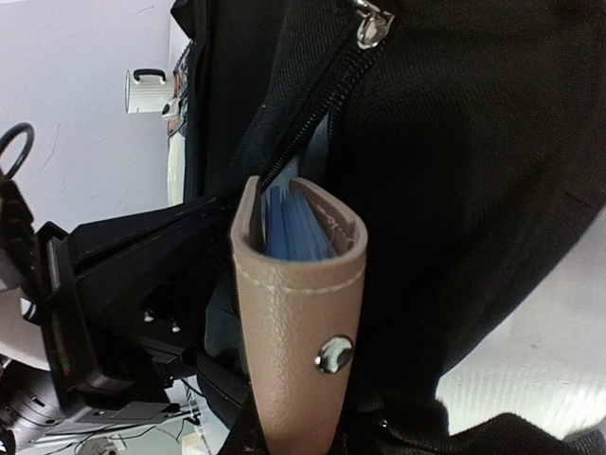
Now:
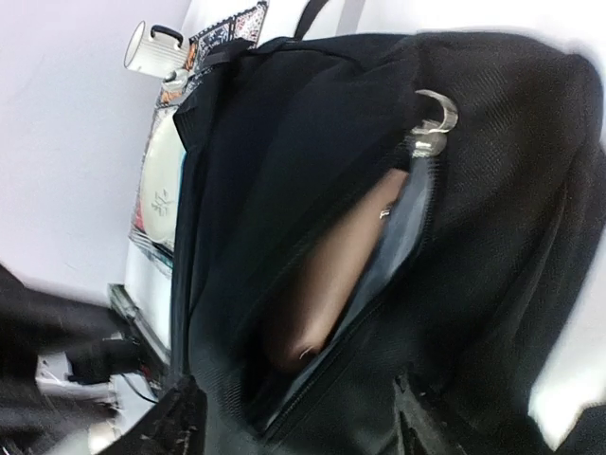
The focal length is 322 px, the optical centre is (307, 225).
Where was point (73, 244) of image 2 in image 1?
hidden
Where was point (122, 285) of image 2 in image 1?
hidden
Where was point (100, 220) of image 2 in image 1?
hidden
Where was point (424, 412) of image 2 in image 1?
on the gripper
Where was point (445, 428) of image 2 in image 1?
on the gripper
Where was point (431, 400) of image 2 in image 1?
on the gripper
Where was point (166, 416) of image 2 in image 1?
on the gripper
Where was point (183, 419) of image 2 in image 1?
on the gripper
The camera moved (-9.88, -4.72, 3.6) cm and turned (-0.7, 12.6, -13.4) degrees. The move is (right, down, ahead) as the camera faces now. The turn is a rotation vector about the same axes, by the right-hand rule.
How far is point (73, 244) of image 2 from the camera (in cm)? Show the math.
Match in image 1: hidden, so can't triangulate
Estimated depth ≈ 49.5 cm
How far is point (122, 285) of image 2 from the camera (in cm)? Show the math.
Match in image 1: hidden, so can't triangulate
Estimated depth ≈ 56.4 cm
